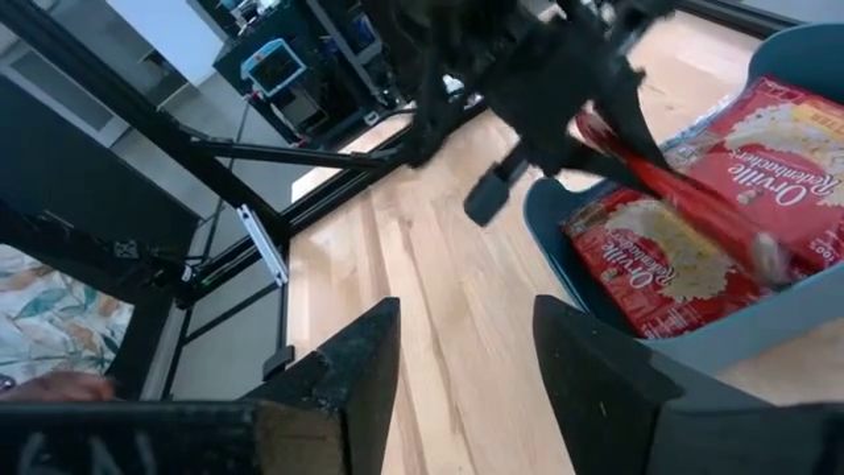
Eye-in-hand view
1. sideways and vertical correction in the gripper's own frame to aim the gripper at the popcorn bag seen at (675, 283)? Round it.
Go 17 cm to the right and 8 cm down.
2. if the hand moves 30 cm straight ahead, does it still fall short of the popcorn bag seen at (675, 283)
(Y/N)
N
